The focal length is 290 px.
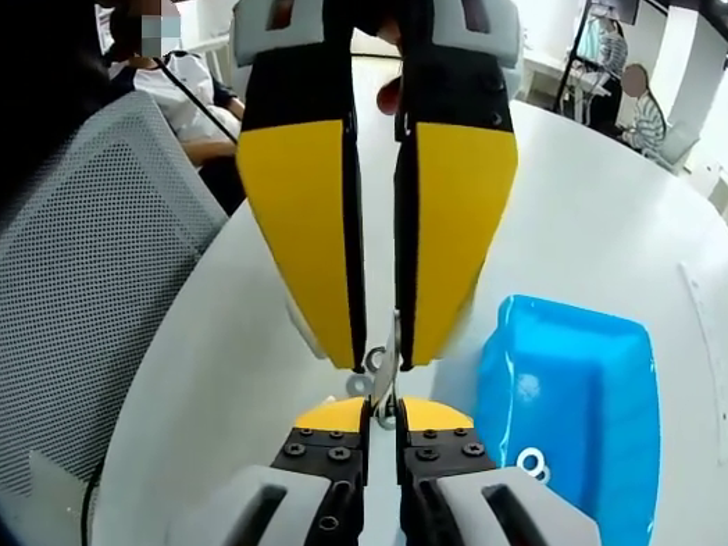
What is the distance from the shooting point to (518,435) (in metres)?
0.14

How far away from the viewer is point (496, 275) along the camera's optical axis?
0.22 m

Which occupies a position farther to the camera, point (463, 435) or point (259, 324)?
point (259, 324)

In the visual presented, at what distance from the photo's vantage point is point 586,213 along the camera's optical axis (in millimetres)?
281

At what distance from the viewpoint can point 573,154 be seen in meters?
0.38

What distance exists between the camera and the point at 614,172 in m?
0.37

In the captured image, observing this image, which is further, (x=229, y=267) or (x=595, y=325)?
(x=229, y=267)

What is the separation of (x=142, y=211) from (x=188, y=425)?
0.567ft

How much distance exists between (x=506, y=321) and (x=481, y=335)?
0.06 meters

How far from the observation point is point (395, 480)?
5.29 inches

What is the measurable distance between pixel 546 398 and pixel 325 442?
158mm

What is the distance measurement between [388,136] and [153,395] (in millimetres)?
383

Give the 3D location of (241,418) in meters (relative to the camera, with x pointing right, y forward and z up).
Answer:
(-0.077, 0.153, -0.089)

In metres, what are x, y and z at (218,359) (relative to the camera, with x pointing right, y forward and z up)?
(-0.099, 0.176, -0.058)

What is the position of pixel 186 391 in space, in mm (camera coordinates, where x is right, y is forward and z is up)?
(-120, 160, -79)

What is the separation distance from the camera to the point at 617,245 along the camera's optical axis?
0.819 ft

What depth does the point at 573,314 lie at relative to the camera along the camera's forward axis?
0.14 m

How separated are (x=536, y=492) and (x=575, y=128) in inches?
28.34

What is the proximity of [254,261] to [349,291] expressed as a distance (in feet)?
0.65

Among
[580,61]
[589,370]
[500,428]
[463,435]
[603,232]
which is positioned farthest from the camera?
[580,61]

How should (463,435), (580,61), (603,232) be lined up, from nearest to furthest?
1. (463,435)
2. (603,232)
3. (580,61)

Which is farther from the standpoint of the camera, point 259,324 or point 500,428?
point 259,324

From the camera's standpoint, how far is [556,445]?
0.443 feet
